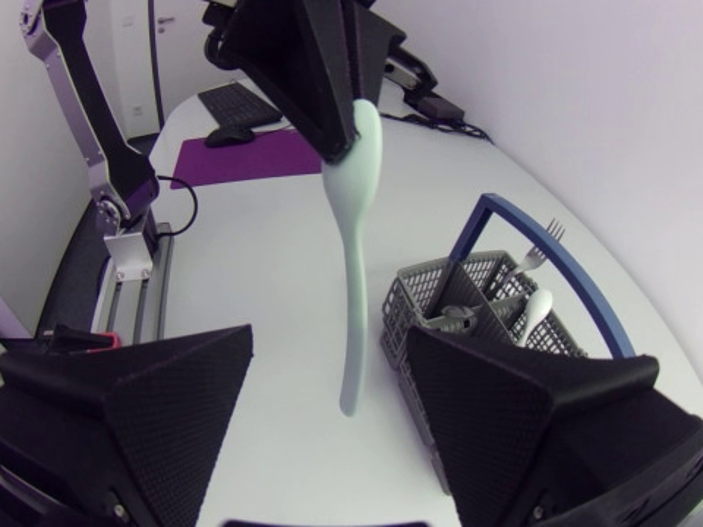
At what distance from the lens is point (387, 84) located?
52.95 inches

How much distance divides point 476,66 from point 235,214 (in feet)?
3.064

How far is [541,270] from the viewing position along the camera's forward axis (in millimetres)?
531

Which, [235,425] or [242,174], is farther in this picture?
[242,174]

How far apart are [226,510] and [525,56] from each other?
44.52 inches

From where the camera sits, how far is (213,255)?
47.0 cm

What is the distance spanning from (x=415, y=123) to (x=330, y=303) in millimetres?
766

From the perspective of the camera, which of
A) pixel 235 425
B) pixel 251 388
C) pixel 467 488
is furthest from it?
pixel 251 388

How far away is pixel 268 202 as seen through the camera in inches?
22.84

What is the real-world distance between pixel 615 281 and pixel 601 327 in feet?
1.746

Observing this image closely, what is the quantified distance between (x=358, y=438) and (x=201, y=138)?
30.91 inches

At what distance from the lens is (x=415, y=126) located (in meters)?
0.952

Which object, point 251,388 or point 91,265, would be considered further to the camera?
point 91,265

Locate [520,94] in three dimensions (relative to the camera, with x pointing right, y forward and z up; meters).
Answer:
(0.500, 0.787, 0.482)

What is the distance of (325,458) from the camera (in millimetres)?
289

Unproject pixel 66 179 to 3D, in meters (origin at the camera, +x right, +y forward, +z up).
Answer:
(-1.624, 1.340, 0.462)

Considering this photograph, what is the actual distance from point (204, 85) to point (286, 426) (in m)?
2.677

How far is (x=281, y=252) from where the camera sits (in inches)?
19.35

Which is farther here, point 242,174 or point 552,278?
point 242,174

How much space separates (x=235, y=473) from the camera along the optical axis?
0.263 m

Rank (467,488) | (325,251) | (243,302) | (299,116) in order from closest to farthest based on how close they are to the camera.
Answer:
(467,488), (299,116), (243,302), (325,251)

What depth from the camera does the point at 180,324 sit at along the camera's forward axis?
377 millimetres

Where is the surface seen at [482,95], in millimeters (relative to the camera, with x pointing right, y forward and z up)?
(443, 942, 547)
